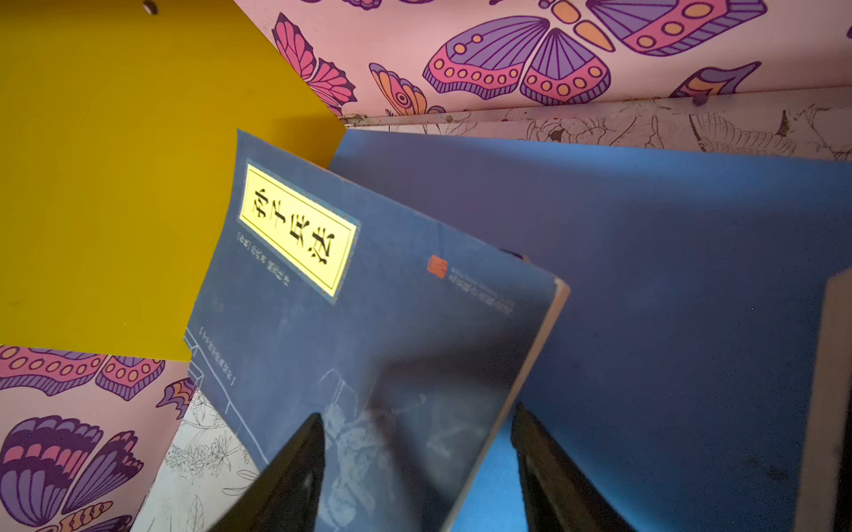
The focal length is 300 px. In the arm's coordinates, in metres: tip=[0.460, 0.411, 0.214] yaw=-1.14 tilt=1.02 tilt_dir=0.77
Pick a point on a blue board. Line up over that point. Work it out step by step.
Blue board: at (696, 248)
Going straight down, the gripper lands at: (427, 429)
Offset right in the picture ≈ 0.101 m
Offset up in the picture ≈ 0.059 m
Picture right, in the arm's axes = (cos(yaw), sin(yaw)) = (cos(-1.14), sin(-1.14)) = (0.418, -0.909)
Picture up, in the arm's axes = (-sin(yaw), cos(yaw)) = (0.909, 0.418)
Move = offset right × picture right + offset up × picture up = 0.101 × (0.418, -0.909) + 0.059 × (0.909, 0.418) = (0.096, -0.067) m
New position = tip + move = (0.460, 0.411) + (0.096, -0.067) = (0.556, 0.344) m
Length of the move = √(0.096² + (-0.067)²) = 0.117 m
Lined up before moving (within 0.02 m)? 0.117 ≥ 0.02, so no
